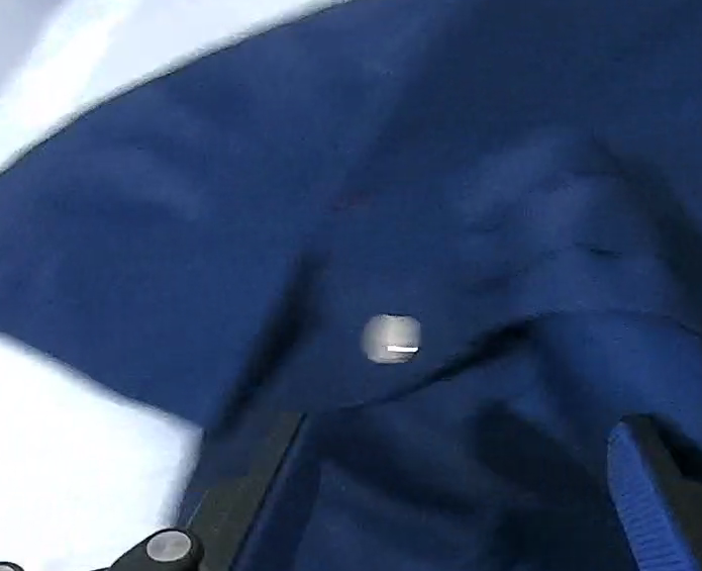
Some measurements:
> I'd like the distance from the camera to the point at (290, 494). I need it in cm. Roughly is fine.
10cm
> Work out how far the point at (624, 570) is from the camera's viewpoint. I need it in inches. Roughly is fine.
5in
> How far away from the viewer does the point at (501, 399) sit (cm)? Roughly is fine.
17cm
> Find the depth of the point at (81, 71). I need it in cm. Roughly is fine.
52cm
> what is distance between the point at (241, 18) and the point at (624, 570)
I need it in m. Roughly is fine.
0.40m
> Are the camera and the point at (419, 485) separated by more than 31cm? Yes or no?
no
